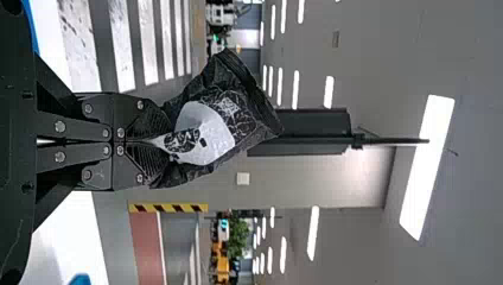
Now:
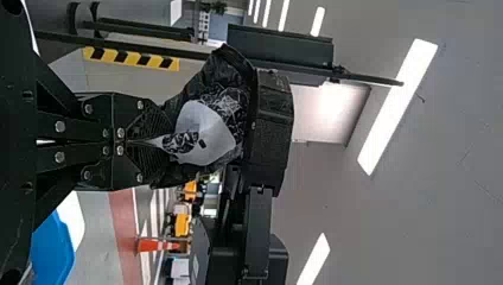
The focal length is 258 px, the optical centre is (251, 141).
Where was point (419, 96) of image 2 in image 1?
[450, 150]
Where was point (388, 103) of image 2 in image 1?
[418, 162]
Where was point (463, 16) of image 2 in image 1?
[470, 71]
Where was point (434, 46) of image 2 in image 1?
[451, 101]
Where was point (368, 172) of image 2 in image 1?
[415, 236]
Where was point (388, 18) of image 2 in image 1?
[396, 80]
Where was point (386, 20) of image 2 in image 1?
[395, 82]
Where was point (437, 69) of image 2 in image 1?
[460, 122]
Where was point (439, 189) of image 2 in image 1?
out of view
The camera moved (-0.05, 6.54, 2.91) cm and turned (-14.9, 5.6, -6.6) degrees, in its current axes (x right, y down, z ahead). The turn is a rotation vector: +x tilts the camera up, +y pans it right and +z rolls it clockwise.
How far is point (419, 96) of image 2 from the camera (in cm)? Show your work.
Match in image 1: (450, 150)
Lens distortion: small
Without the rotation = (450, 150) rotated by (14.9, -5.6, 6.6) degrees = (416, 104)
Parallax in y = 104 - 96 = 8 px, too small to triangulate
Depth by eye: about 196.7 cm
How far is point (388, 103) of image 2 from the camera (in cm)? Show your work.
Match in image 1: (418, 162)
Lens distortion: small
Without the rotation = (418, 162) rotated by (14.9, -5.6, 6.6) degrees = (385, 112)
Parallax in y = 112 - 103 = 9 px, too small to triangulate
Depth by eye: about 229.6 cm
